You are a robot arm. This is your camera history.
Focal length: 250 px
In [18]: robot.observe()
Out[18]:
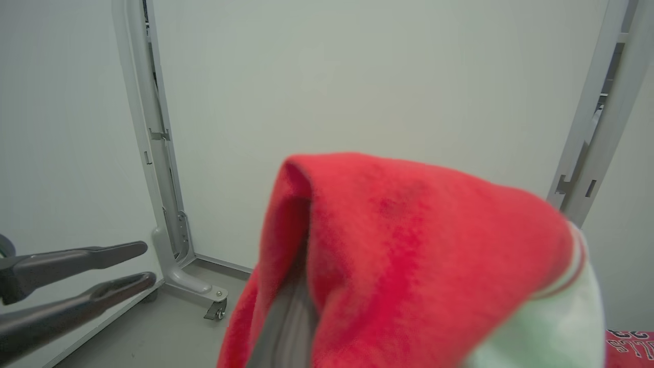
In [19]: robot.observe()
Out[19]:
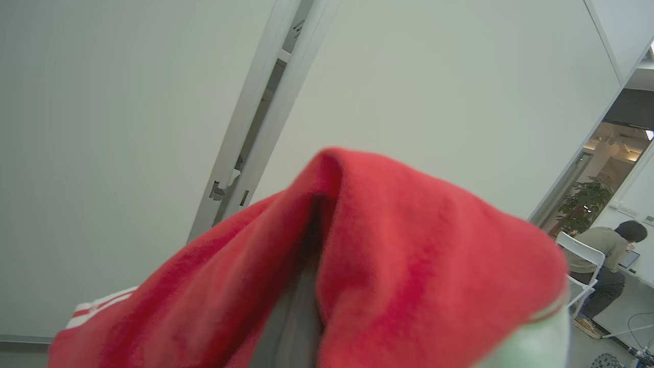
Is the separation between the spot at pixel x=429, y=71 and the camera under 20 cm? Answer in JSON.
{"estimate": false}
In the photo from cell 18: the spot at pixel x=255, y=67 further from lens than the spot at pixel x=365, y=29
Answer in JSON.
{"estimate": true}
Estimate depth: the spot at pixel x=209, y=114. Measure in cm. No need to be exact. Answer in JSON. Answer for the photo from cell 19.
{"estimate_cm": 41}
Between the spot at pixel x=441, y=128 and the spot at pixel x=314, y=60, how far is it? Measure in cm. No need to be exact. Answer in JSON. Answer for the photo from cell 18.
{"estimate_cm": 31}
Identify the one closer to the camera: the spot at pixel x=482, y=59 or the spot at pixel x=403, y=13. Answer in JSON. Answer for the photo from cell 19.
{"estimate": "spot at pixel x=403, y=13"}
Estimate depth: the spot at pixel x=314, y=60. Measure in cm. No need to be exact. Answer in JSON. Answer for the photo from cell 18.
{"estimate_cm": 54}
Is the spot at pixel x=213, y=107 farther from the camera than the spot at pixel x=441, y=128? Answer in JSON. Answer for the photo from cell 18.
{"estimate": true}
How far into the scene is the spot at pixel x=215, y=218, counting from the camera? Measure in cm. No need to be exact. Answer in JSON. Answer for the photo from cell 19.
{"estimate_cm": 49}
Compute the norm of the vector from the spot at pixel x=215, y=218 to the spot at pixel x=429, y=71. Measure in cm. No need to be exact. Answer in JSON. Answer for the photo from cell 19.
{"estimate_cm": 52}
